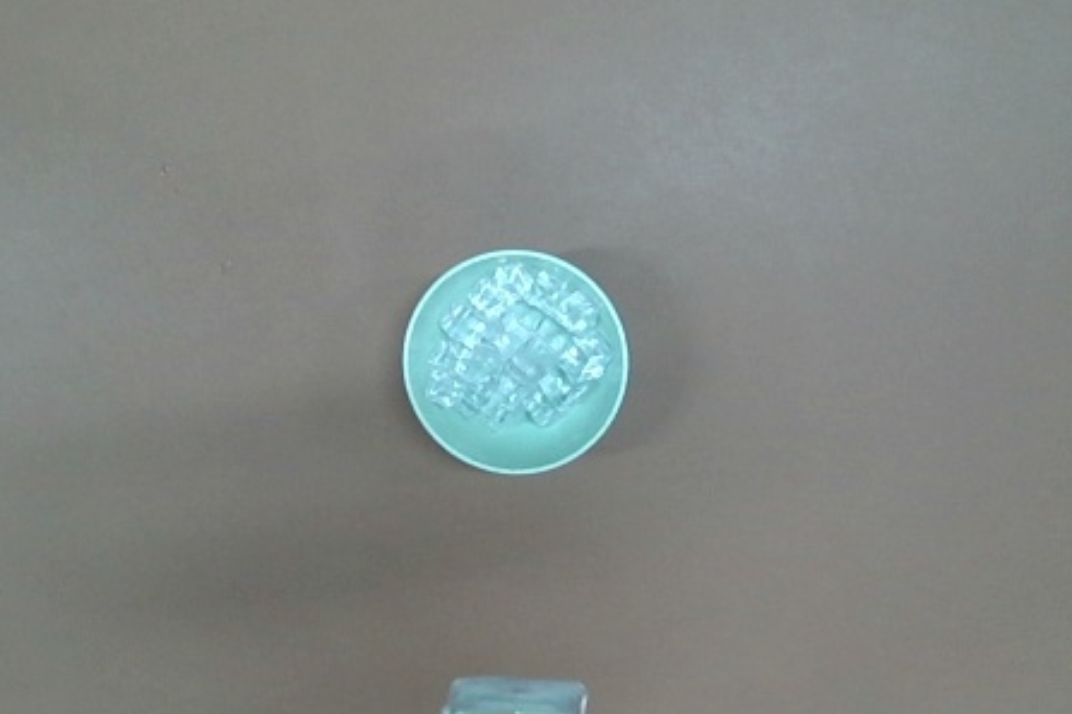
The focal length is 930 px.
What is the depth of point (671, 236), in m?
0.58
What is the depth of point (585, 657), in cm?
64.6
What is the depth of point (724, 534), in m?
0.62
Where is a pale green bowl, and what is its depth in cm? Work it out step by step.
Pixel: (515, 450)
Opposite edges: (405, 363), (628, 363)
Size in pixels = 628 - 405 = 223 px
Actual size: about 13.4 cm
Distance = focal length * actual size / size in pixels = 930 * 13.4 / 223 = 55.9 cm
